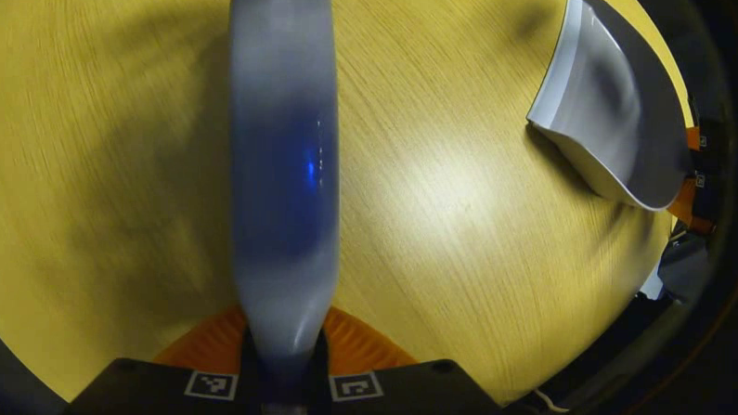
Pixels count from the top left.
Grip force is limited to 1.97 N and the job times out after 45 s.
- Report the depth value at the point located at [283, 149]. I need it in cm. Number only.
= 8.8
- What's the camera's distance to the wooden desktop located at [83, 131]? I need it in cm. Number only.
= 9.3
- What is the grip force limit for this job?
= 1.97 N
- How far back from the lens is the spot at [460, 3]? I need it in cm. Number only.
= 13.2
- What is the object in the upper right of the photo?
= It is a grey, open scoop-shaped object that looks like a dustpan.
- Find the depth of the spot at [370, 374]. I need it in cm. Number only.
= 8.0
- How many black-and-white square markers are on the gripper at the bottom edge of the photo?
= Two
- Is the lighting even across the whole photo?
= No, bright glare and dark edges
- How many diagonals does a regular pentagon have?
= A regular pentagon has five diagonals.
